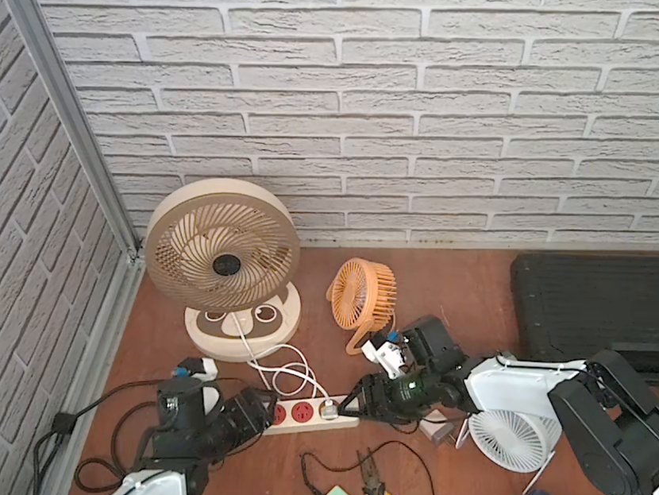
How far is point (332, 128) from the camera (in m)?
1.050
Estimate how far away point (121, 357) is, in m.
1.052
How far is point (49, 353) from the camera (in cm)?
97.4
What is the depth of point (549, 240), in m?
1.262
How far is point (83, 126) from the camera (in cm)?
101.9
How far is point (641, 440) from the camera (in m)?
0.566
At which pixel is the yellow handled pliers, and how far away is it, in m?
(373, 491), 0.885 m
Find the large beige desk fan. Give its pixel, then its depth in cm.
(226, 251), 87.3 cm
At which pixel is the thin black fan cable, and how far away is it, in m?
(319, 494), 0.877 m
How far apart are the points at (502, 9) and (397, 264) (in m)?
0.523
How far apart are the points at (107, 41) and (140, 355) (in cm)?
53.1
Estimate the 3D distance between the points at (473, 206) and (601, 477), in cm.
72.3
